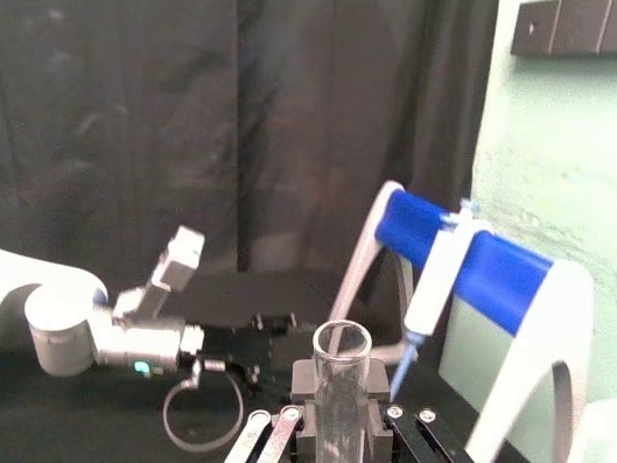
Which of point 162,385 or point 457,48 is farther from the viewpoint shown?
point 457,48

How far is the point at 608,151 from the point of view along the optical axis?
715 millimetres

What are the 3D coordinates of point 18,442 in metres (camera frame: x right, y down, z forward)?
(-0.306, 0.223, 0.478)

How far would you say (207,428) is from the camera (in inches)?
20.70

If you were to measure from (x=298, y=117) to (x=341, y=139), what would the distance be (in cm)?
9.9

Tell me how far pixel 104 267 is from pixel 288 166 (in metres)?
0.397

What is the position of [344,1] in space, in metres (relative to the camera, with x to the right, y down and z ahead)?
(0.065, -0.413, 0.817)

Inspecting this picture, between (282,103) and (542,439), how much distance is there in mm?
796

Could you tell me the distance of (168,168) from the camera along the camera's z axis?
2.680 feet

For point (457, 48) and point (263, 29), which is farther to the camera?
point (457, 48)

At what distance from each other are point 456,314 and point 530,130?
0.443 metres

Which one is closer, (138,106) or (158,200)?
(138,106)

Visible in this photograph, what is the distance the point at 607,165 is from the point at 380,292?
50.3 centimetres

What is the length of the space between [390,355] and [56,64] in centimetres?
68.3

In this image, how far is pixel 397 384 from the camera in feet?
1.583

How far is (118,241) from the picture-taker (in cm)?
84.0

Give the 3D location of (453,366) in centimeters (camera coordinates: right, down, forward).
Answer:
(34.3, 32.1, 109.3)

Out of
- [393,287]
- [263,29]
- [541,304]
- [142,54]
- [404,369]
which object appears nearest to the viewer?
[541,304]

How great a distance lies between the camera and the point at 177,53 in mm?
752

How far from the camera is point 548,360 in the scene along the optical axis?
0.366 m

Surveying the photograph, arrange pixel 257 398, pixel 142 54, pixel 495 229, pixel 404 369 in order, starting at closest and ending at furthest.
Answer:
pixel 404 369 → pixel 257 398 → pixel 142 54 → pixel 495 229

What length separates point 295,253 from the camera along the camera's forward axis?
0.976 metres

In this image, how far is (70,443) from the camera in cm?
48.5
